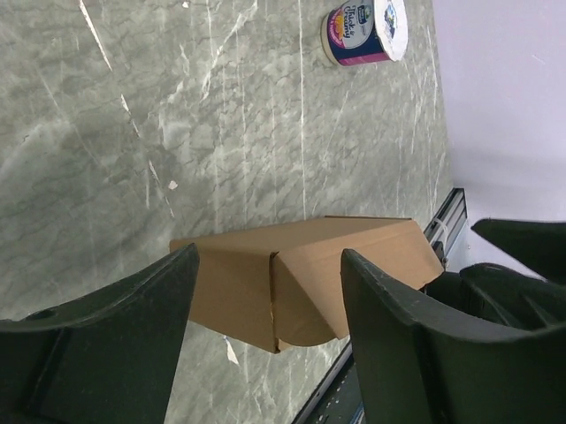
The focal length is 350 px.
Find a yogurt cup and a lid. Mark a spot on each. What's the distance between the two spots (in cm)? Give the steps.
Yogurt cup: pixel (364, 31), depth ≈ 31.0 cm
Lid: pixel (392, 26), depth ≈ 32.2 cm
Gap across the image ≈ 3.1 cm
Depth gap = 32.2 - 31.0 = 1.2 cm
Straight-line distance = √(gap across the image² + depth gap²) = √(3.1² + 1.2²) = 3.3 cm
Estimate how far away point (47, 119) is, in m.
0.173
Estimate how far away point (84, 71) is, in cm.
18.6
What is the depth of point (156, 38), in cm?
21.6
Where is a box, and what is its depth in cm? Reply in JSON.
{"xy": [268, 291], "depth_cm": 16.9}
